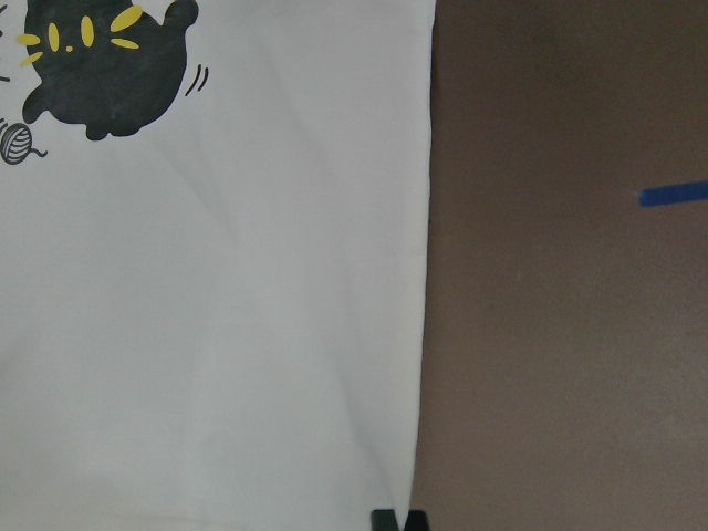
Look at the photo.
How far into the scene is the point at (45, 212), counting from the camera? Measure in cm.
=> I'd estimate 35.6cm.
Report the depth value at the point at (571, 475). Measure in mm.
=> Depth: 289mm.
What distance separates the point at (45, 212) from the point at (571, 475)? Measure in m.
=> Around 0.377m, point to point.
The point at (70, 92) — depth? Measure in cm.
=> The depth is 35.1cm.
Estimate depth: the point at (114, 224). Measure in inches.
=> That's 13.6in.
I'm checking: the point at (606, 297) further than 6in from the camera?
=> Yes.
